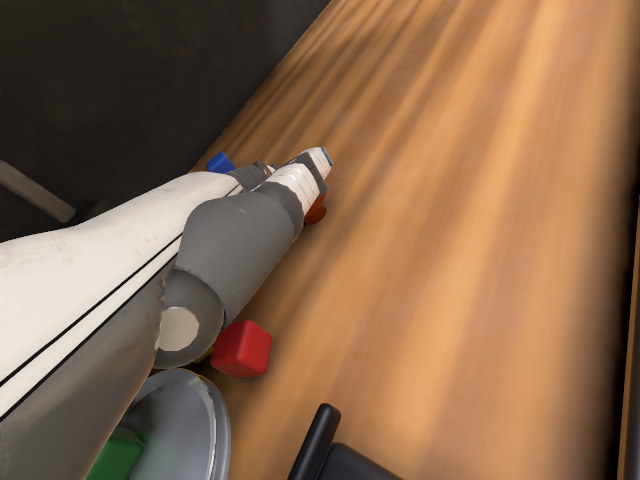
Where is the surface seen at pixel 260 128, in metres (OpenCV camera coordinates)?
(-0.080, -0.150, 0.451)

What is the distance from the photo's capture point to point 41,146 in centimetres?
36.7

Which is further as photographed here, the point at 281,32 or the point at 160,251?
the point at 281,32

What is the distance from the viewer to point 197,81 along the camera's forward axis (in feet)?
1.615

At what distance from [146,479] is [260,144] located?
0.342 meters

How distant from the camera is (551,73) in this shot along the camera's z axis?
0.229m

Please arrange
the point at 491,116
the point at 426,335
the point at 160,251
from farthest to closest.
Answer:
the point at 491,116 → the point at 426,335 → the point at 160,251

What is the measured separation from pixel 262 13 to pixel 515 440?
0.658 metres

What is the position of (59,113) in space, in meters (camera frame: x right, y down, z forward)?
(-0.292, -0.142, 0.377)

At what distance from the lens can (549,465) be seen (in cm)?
11.4

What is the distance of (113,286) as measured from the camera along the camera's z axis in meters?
0.081

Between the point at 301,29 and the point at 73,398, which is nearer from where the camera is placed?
the point at 73,398

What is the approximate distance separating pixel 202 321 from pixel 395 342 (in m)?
0.106

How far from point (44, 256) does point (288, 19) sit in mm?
671

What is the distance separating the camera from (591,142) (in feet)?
0.595

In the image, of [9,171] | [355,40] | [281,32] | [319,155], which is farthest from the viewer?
[281,32]

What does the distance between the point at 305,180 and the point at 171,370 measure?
0.521 feet

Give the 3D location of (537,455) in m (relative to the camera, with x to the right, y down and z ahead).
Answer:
(0.076, 0.075, 0.117)

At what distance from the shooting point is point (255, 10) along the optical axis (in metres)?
0.557

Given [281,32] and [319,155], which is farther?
[281,32]

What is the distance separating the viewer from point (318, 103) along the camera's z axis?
1.320 ft

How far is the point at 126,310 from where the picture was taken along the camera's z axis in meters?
0.080

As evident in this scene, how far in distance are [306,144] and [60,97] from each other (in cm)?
28.3
